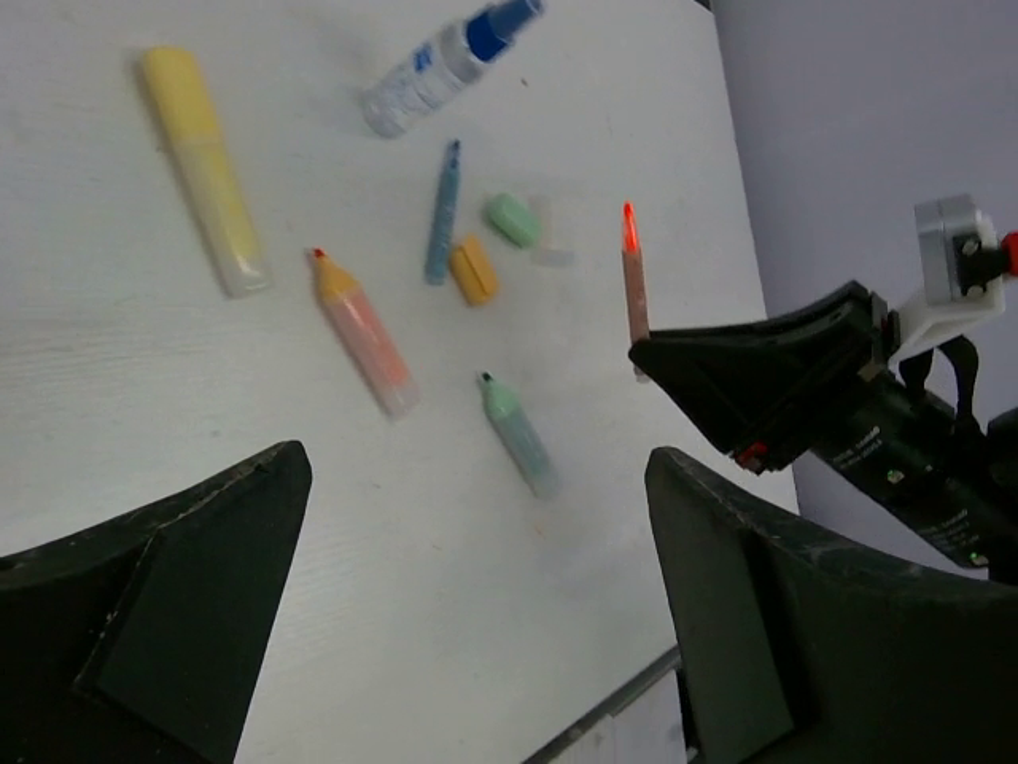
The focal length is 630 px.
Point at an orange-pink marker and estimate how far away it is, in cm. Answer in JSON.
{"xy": [355, 319], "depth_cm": 34.4}
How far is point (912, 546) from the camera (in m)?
0.743
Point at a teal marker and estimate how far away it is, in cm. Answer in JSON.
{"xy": [503, 409], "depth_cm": 41.6}
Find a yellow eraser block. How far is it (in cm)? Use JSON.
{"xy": [471, 269], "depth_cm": 40.7}
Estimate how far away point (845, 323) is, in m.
0.294
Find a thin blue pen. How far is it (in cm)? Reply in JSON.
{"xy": [439, 247], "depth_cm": 39.9}
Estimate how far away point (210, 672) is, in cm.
10.3
